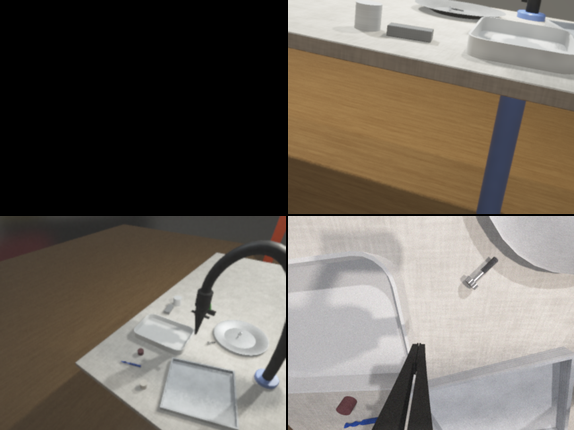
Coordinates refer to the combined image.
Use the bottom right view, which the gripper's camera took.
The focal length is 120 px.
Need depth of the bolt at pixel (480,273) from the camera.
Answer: 140 millimetres
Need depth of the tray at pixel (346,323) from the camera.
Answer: 186 millimetres
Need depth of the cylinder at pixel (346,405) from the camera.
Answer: 254 millimetres
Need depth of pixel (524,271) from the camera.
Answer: 149 millimetres
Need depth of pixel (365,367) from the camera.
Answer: 225 millimetres
